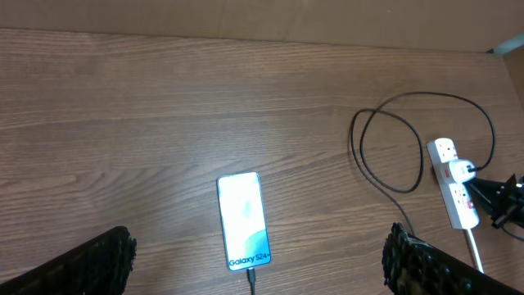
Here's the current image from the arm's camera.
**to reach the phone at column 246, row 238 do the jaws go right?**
No.

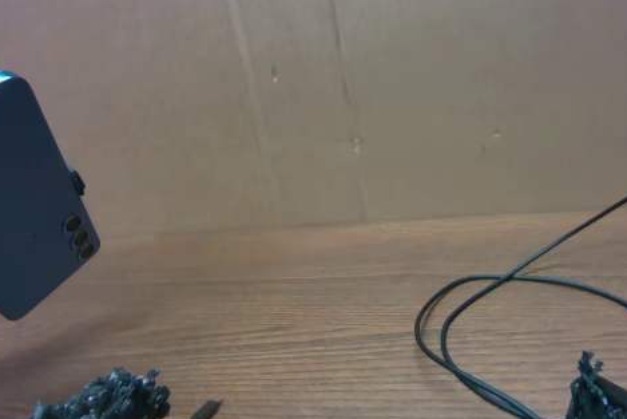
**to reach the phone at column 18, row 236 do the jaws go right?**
No.

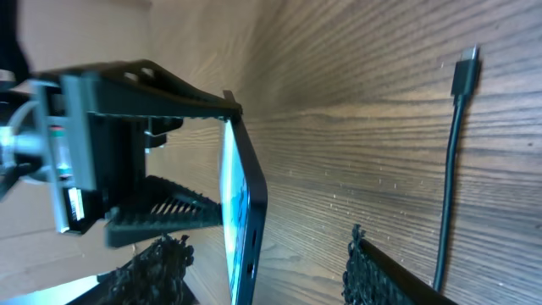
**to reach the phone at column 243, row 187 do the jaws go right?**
No.

